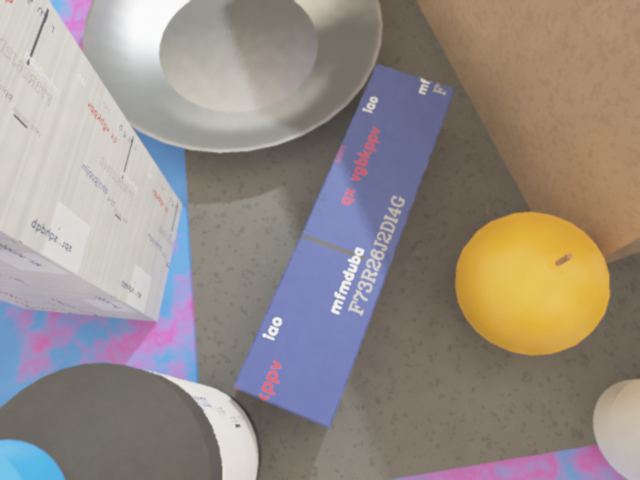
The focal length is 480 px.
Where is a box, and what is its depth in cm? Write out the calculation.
Position in the image: (346, 249)
Opposite edges: (281, 407), (422, 79)
Size in pixels = √((422 - 281)² + (407 - 79)²) = 357 px
Actual size ≈ 18.2 cm
Depth = focal length × actual size / size in pixels = 480 × 18.2 / 357 = 24.5 cm
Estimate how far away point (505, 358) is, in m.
0.249
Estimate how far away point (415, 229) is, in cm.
27.4
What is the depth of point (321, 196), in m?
0.238
